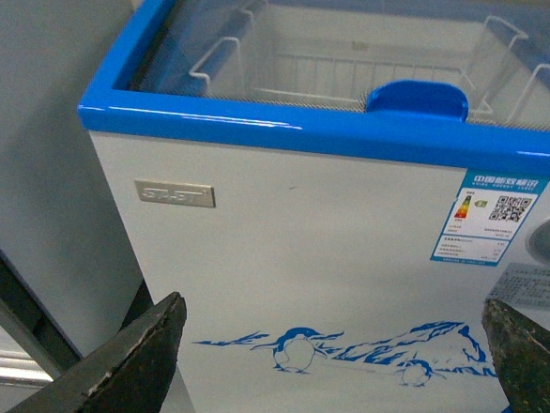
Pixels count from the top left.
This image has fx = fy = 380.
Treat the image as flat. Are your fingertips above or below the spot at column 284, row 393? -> Above
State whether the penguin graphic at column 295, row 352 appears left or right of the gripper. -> Left
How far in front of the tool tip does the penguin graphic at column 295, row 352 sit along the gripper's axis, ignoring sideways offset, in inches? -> 11.0 in
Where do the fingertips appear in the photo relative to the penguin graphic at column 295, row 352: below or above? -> Above
